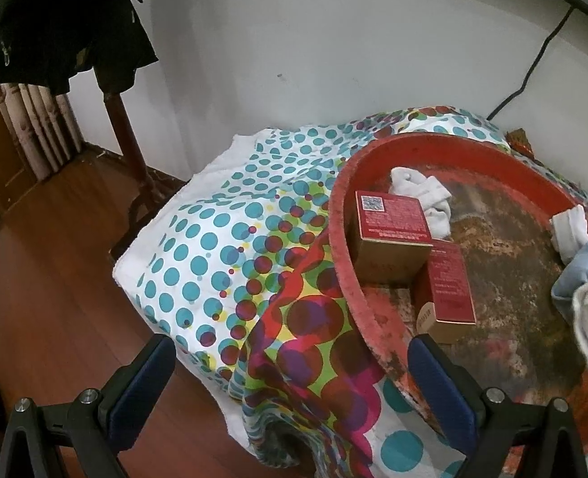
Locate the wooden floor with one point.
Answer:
(23, 293)

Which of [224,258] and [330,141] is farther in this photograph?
[330,141]

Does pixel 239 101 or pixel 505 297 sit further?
pixel 239 101

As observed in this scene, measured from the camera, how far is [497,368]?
13.0 cm

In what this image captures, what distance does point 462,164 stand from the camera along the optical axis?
0.913ft

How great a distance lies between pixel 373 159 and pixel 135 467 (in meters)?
0.94

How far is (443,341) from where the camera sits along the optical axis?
5.54 inches

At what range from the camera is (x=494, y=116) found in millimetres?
355

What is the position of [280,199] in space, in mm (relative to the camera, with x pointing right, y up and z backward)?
(-19, 54, -377)

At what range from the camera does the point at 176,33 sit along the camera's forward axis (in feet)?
1.96

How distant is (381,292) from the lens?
17.2cm

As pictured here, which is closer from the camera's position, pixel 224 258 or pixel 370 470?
pixel 370 470

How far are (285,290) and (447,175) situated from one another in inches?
8.82

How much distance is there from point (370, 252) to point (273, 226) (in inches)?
8.70

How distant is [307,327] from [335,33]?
0.53m

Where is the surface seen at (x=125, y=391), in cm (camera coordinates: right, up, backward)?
(-5.0, -4.5, -6.2)

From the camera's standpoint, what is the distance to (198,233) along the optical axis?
0.36m

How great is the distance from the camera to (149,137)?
1.06 meters
